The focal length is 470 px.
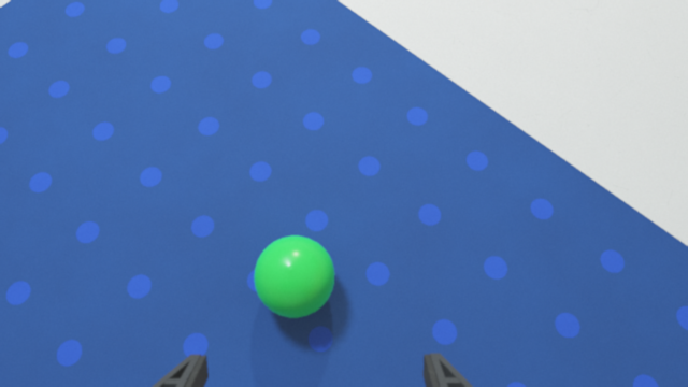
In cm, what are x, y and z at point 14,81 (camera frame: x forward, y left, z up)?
(30.0, 21.1, 7.2)

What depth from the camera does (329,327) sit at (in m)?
0.244

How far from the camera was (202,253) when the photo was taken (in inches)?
10.16

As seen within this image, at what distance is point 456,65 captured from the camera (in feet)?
0.996

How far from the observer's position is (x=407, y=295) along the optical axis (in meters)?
0.250

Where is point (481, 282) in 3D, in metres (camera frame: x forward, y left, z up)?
(0.252, -0.074, -0.048)

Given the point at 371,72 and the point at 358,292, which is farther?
the point at 371,72

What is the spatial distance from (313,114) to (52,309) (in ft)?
0.589

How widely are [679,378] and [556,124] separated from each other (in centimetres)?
15.0

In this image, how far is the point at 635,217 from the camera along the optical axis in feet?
0.870

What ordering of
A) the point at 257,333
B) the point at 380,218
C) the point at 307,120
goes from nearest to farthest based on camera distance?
1. the point at 257,333
2. the point at 380,218
3. the point at 307,120

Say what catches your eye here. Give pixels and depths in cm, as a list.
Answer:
- ball (294, 276): 21.4 cm

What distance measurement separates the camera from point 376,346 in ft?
0.787

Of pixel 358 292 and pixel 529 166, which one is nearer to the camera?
pixel 358 292

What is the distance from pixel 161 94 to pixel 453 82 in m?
0.185

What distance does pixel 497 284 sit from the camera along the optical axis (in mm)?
251

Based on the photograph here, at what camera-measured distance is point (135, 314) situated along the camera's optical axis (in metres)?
0.246

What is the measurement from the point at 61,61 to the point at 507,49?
292 millimetres
